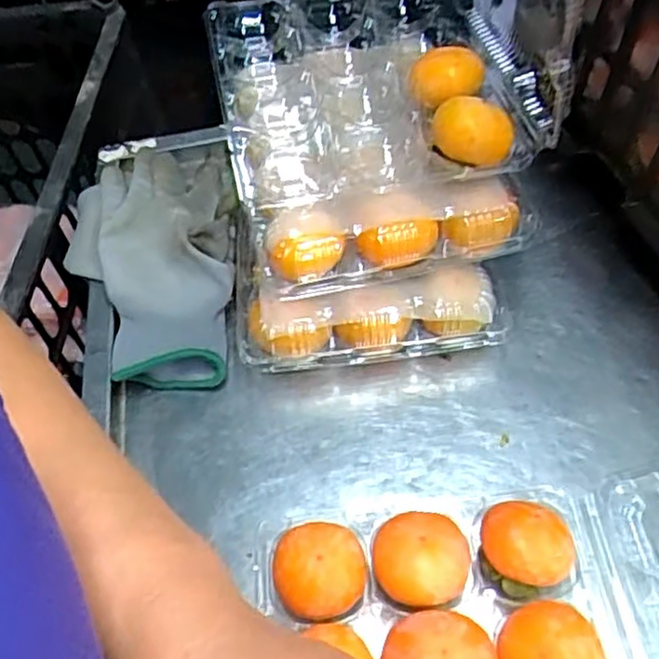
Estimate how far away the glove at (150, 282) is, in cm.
50.6
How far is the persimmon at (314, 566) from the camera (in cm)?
36.3
